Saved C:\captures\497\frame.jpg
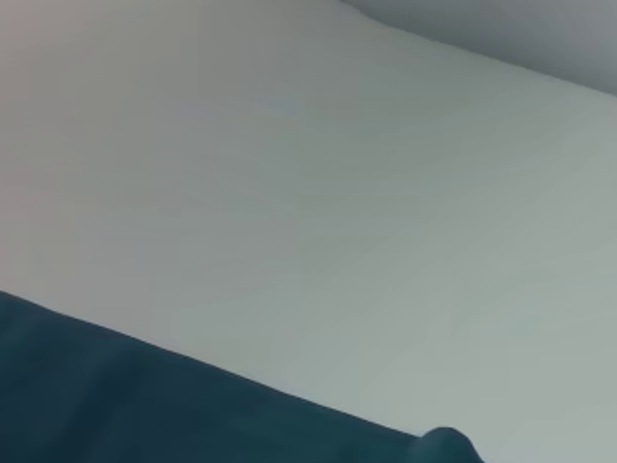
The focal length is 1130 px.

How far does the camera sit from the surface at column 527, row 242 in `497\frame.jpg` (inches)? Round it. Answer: 24in.
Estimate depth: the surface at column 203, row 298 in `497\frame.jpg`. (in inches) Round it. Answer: 20in.
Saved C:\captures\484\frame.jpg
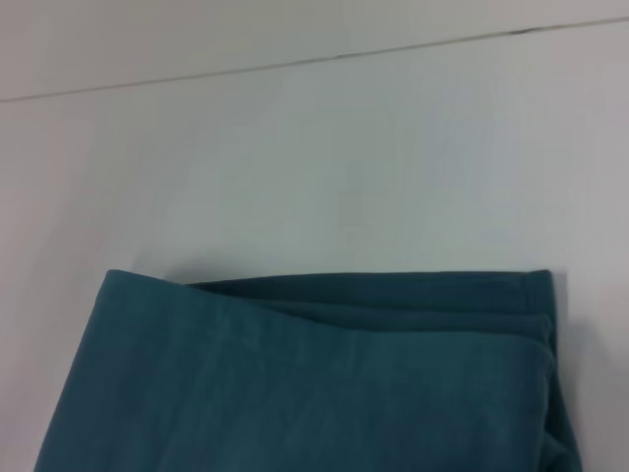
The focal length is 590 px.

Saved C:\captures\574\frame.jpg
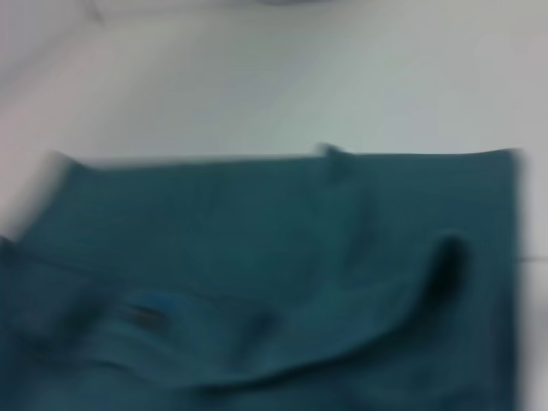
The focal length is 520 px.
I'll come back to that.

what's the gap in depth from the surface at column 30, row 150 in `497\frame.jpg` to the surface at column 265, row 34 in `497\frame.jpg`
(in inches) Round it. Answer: 9in.
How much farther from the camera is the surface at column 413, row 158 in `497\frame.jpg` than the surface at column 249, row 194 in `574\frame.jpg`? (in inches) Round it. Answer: 6in.
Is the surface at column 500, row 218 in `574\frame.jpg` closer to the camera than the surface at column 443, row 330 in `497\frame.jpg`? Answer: Yep.
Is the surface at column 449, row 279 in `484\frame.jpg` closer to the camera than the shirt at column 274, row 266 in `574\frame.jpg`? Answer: Yep.
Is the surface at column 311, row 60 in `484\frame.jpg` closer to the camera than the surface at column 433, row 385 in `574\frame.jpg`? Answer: Nope.
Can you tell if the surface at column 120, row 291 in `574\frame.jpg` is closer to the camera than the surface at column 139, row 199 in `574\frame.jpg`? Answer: Yep.
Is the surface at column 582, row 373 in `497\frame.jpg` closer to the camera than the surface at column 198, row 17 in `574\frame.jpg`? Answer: Yep.
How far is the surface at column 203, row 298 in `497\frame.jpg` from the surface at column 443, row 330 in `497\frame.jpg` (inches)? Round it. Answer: 4in.
